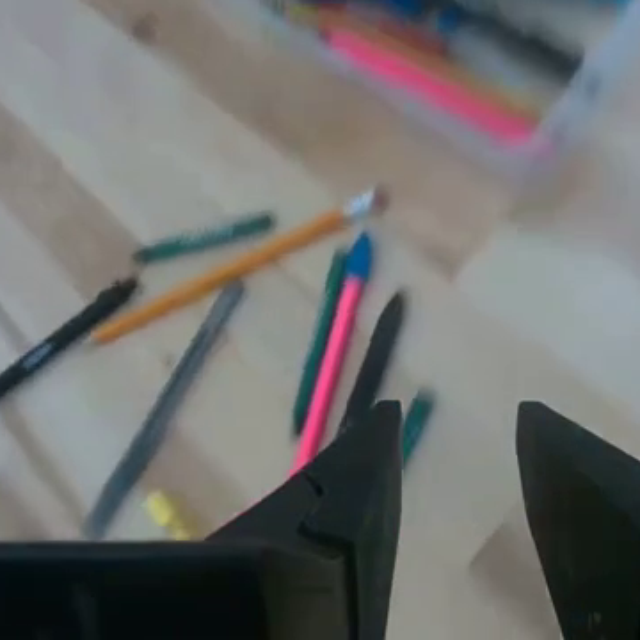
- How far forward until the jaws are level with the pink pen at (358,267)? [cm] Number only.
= 16.2
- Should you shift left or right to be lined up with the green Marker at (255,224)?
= left
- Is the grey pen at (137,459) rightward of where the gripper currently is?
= No
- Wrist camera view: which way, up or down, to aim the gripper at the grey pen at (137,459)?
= down
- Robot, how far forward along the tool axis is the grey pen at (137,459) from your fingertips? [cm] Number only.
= 15.4
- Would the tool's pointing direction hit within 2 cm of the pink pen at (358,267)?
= No
